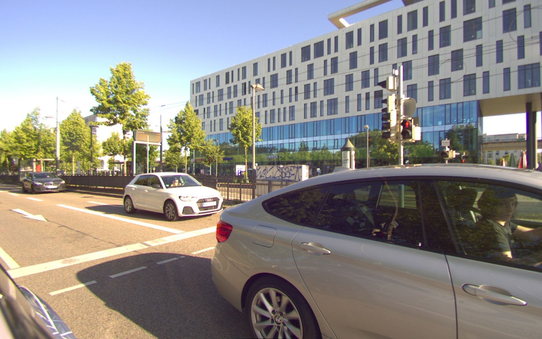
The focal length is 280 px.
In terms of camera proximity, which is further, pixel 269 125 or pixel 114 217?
pixel 269 125

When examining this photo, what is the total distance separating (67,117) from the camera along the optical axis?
24.5m

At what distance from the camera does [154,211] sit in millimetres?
8816

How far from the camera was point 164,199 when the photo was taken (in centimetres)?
839

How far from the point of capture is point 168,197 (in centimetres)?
830

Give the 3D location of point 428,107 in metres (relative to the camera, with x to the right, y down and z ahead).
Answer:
(22.56, -8.23, 39.24)

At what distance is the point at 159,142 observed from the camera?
17763mm

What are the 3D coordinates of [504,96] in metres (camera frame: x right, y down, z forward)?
(28.70, -8.42, 34.05)

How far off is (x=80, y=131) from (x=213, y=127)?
4513 cm

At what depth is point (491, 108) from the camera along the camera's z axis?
3995 cm

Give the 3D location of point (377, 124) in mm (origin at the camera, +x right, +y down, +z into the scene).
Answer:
(17162, -6590, 43486)

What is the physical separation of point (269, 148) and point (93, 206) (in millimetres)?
45656

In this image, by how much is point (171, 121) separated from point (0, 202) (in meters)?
19.8

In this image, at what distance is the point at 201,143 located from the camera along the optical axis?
3458 cm

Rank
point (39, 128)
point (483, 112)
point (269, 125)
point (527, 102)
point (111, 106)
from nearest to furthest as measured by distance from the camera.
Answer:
point (111, 106) → point (39, 128) → point (527, 102) → point (483, 112) → point (269, 125)

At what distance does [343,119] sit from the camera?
46.9m

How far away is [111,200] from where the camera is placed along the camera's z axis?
50.4 ft

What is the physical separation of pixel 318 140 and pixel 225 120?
25215 millimetres

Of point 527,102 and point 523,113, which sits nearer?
point 527,102

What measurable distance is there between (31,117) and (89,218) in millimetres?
29828

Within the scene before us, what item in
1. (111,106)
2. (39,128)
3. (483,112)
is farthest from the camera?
(483,112)

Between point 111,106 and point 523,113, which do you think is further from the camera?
point 523,113

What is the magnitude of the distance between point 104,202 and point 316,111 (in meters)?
41.5
